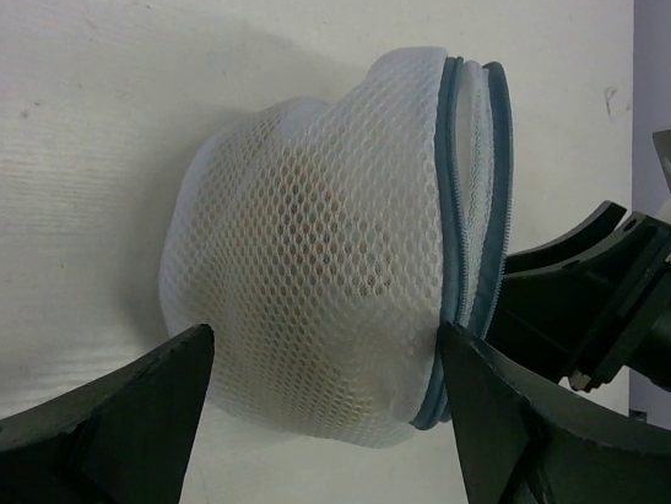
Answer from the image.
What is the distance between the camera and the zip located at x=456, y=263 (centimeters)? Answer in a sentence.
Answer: The zip located at x=456, y=263 has a depth from the camera of 14.5 centimetres.
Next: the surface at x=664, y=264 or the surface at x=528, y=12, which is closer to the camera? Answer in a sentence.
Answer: Comparing how far the surface at x=664, y=264 and the surface at x=528, y=12 are from the camera, the nearer is the surface at x=664, y=264.
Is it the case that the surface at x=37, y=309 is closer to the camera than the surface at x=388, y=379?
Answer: No.
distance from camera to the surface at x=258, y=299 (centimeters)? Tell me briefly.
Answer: The surface at x=258, y=299 is at a depth of 16.4 centimetres.
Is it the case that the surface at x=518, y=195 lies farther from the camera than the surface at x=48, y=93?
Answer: Yes.
